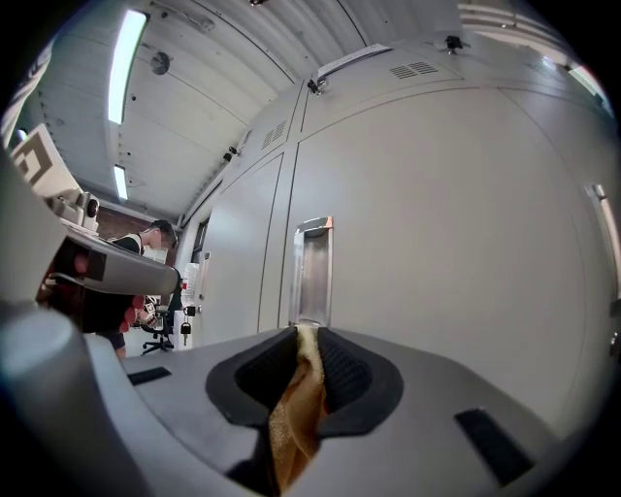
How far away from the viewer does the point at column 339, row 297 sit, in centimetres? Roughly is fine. Around 10 cm.
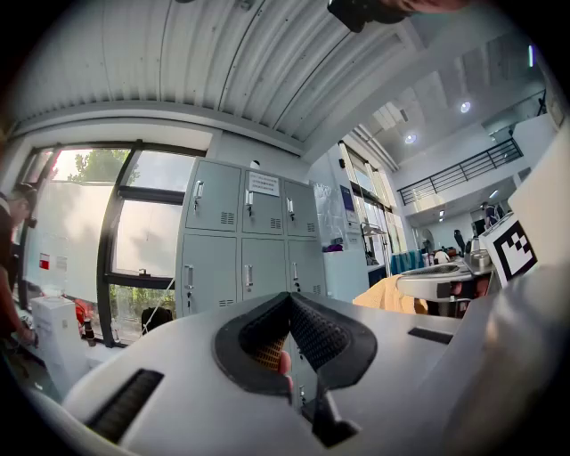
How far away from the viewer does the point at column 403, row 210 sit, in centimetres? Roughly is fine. Around 507 cm.
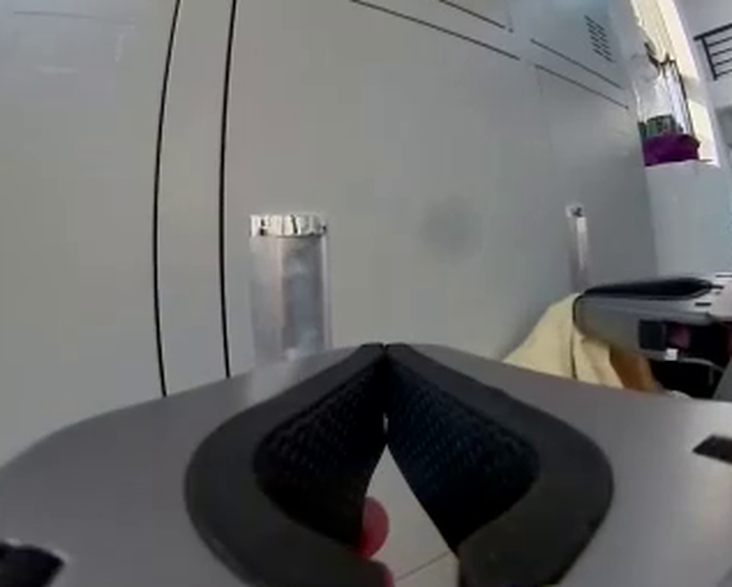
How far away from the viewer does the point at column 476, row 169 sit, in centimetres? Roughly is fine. Around 24 cm.
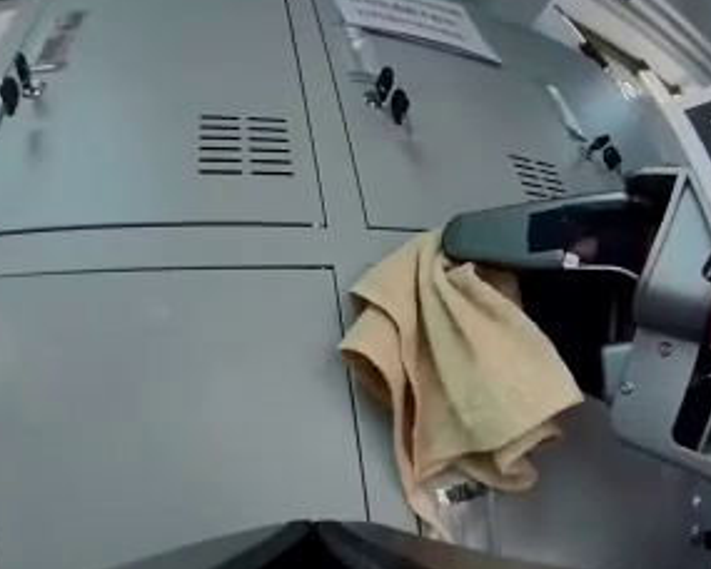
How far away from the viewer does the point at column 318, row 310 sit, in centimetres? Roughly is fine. Around 23 cm.
